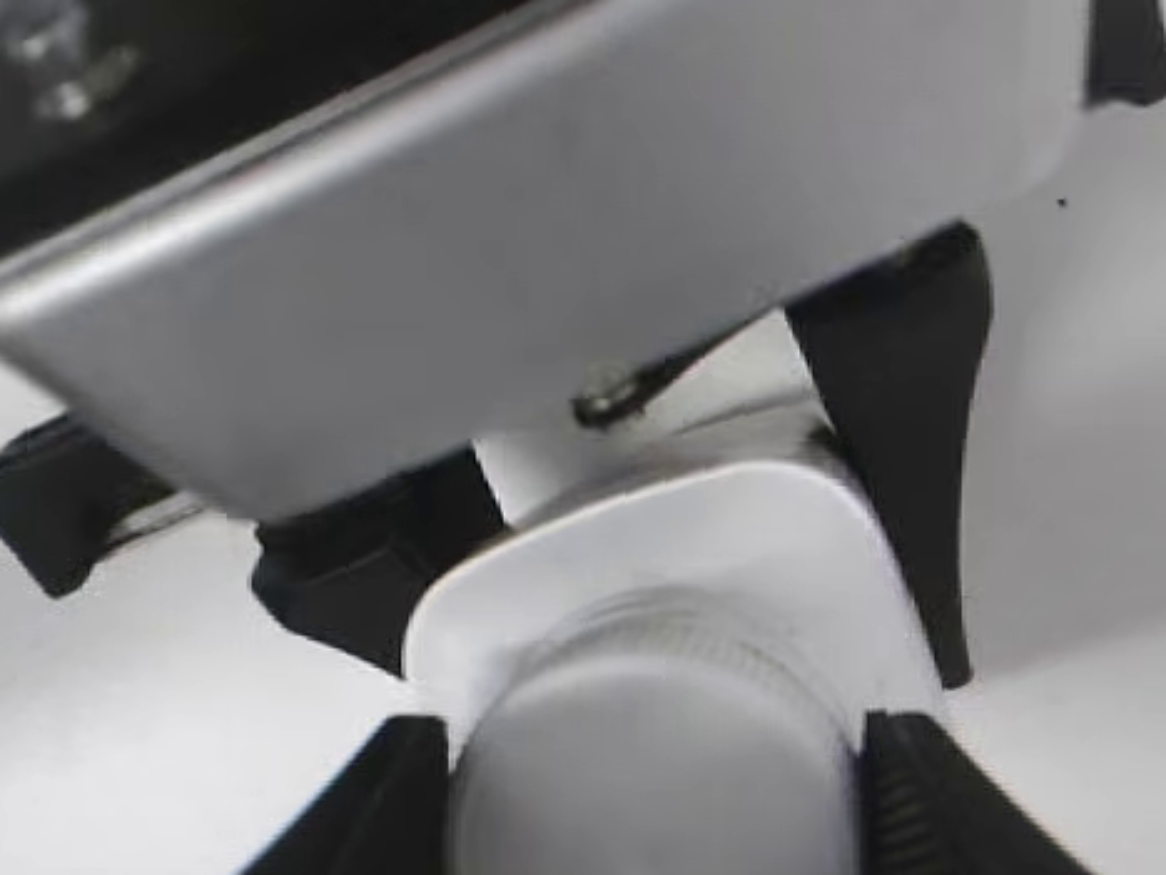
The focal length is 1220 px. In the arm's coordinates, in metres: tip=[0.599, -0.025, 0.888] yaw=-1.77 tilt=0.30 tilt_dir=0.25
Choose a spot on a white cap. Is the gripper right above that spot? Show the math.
White cap: at (654, 861)
Where the gripper would land: (659, 809)
Error right in the image ≈ 0.002 m
Error up in the image ≈ 0.004 m
Image right, in the arm's axes = (cos(yaw), sin(yaw)) = (cos(-1.77), sin(-1.77)) = (-0.198, -0.980)
Image up, in the arm's axes = (-sin(yaw), cos(yaw)) = (0.980, -0.198)
Move = error right × image right + error up × image up = 0.002 × (-0.198, -0.980) + 0.004 × (0.980, -0.198) = (0.004, -0.003) m
Goal = tip + move = (0.599, -0.025) + (0.004, -0.003) = (0.603, -0.028) m
Distance to move = √(0.004² + (-0.003)²) = 0.005 m
Lined up (within 0.02 m)? 0.005 < 0.02, so yes
